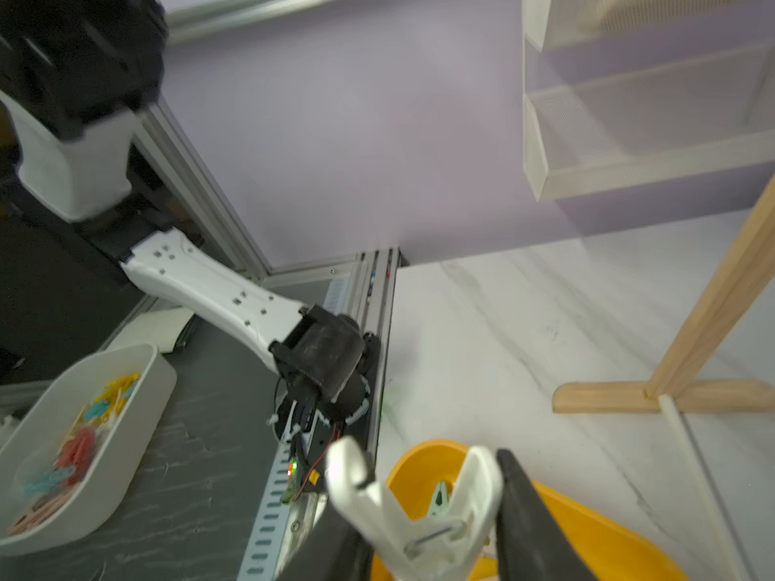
Q1. How far must the end effector move forward until its tips are level with the white rod at [719, 521]?
A1. About 10.6cm

Q2. To line the hand up with the white rod at [719, 521], how far left or right, and how far up or down?
A2. 24.8cm to the right and 21.0cm down

